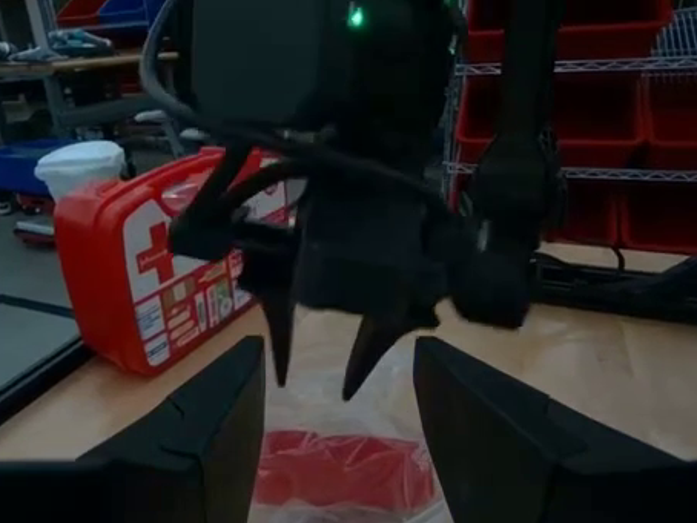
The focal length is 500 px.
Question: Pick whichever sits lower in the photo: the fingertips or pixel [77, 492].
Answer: pixel [77, 492]

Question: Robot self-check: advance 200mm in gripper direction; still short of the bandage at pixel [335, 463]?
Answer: no

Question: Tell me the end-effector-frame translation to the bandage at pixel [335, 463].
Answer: right 11mm / down 156mm / forward 149mm

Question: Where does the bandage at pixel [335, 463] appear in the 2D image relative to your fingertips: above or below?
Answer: below

